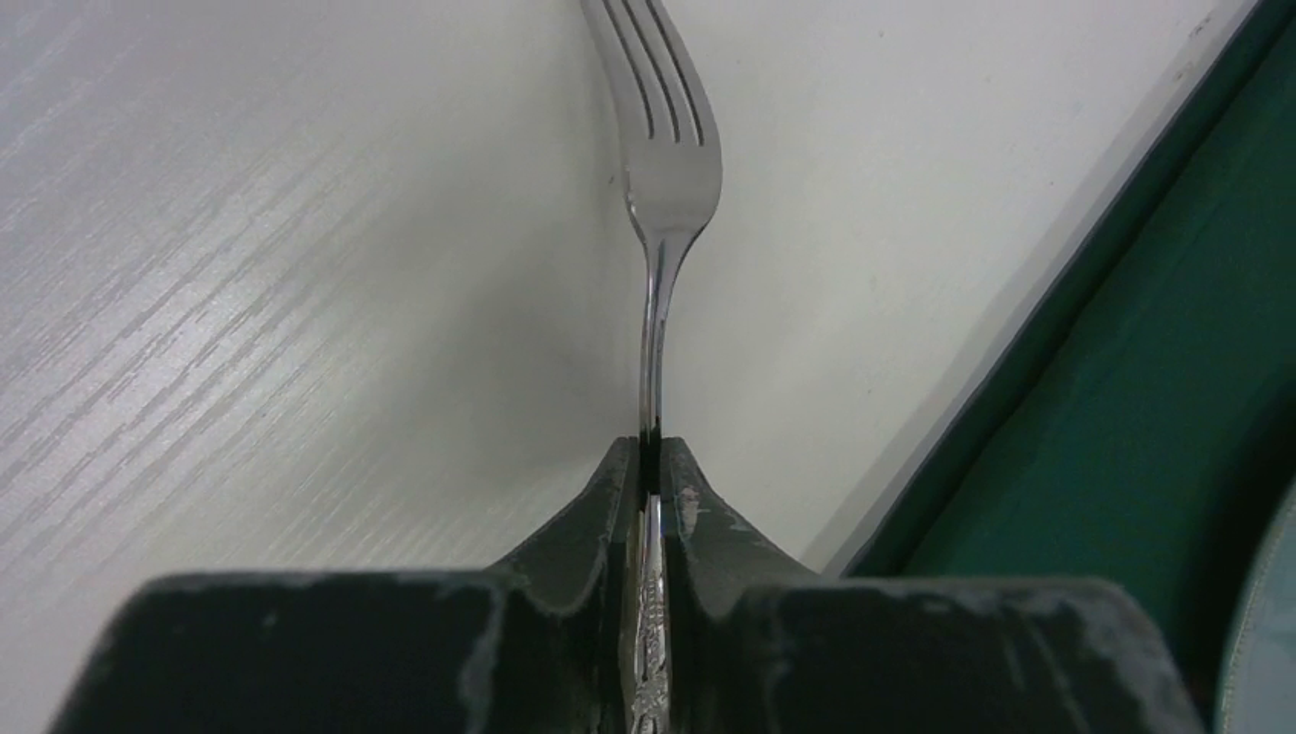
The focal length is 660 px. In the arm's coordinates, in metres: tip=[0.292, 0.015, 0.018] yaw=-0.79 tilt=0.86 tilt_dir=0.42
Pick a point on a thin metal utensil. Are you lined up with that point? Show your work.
Thin metal utensil: pixel (659, 98)
Going straight down, the gripper lands at: (637, 445)
Offset right in the picture: about 0.000 m
Offset up in the picture: about 0.076 m
Picture right, in the arm's axes = (cos(yaw), sin(yaw)) = (cos(-0.79), sin(-0.79)) = (0.704, -0.710)
Picture up, in the arm's axes = (-sin(yaw), cos(yaw)) = (0.710, 0.704)
Move = offset right * picture right + offset up * picture up = 0.000 * (0.704, -0.710) + 0.076 * (0.710, 0.704) = (0.054, 0.054) m
Goal = tip + move = (0.292, 0.015) + (0.054, 0.054) = (0.346, 0.069) m
Length of the move = sqrt(0.054^2 + 0.054^2) = 0.076 m
Lined up (within 0.02 m)? 0.076 >= 0.02, so no
